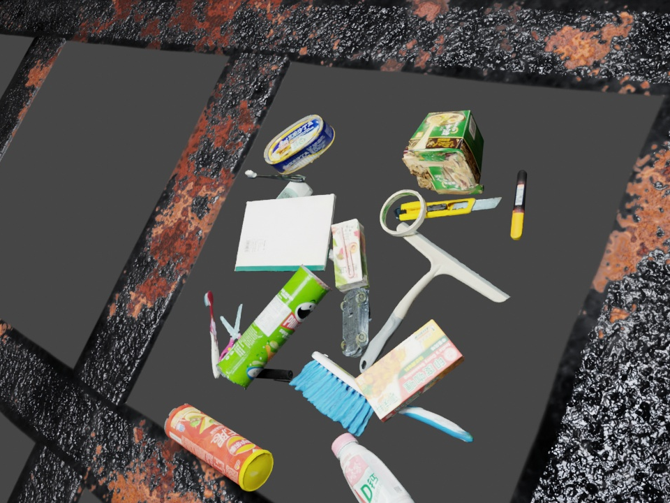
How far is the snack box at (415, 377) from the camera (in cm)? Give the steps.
Opposite edges: (368, 403), (450, 339)
Actual size across the line of sight ≈ 15.8 cm
Size in the image = √((450 − 368)² + (403 − 339)²) = 104 px
Focal length ≈ 640 px
Depth = focal length × actual size / size in the image = 640 × 15.8 / 104 = 97.2 cm
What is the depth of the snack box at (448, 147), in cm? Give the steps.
Opposite edges: (443, 111), (443, 194)
Actual size across the line of sight ≈ 13.8 cm
Size in the image = 194 − 111 = 83 px
Depth = focal length × actual size / size in the image = 640 × 13.8 / 83 = 106.4 cm
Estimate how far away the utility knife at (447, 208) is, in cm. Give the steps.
Opposite edges: (394, 212), (500, 200)
Actual size across the line of sight ≈ 18.2 cm
Size in the image = √((500 − 394)² + (212 − 200)²) = 107 px
Depth = focal length × actual size / size in the image = 640 × 18.2 / 107 = 108.9 cm
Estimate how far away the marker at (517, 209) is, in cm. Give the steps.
Opposite edges: (522, 169), (515, 240)
Actual size across the line of sight ≈ 11.4 cm
Size in the image = √((522 − 515)² + (240 − 169)²) = 71 px
Depth = focal length × actual size / size in the image = 640 × 11.4 / 71 = 102.8 cm
